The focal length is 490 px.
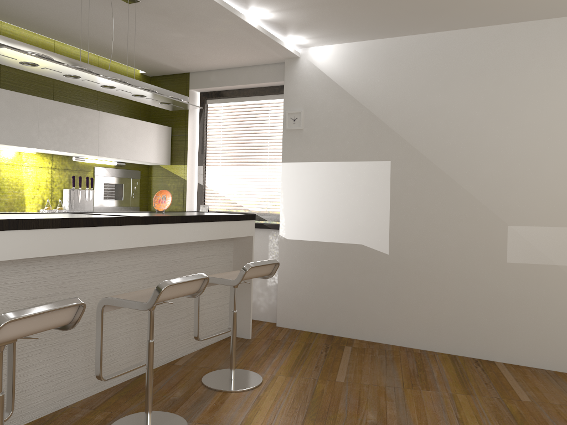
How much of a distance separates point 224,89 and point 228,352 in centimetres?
291

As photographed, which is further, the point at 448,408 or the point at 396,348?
the point at 396,348

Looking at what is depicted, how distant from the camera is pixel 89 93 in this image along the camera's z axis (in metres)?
4.97

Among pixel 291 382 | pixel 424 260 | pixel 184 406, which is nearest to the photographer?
pixel 184 406

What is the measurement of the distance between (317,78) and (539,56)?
1890mm

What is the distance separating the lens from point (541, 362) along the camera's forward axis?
3.88 meters

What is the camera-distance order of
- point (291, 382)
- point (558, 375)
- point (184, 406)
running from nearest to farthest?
point (184, 406), point (291, 382), point (558, 375)

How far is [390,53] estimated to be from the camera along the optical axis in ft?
14.4

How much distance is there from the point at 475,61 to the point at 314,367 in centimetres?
281

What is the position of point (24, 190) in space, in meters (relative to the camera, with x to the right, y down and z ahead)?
(-2.31, -0.19, 4.37)

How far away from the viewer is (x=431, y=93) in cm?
424

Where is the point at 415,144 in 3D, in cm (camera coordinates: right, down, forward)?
(116, -59, 430)

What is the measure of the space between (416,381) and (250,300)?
5.26 ft

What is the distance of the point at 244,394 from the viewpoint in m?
3.18

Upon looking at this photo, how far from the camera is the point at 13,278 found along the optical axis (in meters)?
2.58

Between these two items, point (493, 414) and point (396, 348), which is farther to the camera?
point (396, 348)

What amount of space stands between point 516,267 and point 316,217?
178cm

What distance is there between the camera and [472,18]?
3.89m

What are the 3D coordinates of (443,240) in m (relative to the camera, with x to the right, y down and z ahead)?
(1.37, 0.24, 4.20)

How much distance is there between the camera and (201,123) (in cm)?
564

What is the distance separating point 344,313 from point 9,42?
11.1 feet

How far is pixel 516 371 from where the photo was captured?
381 centimetres

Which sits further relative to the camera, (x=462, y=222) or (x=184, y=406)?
(x=462, y=222)
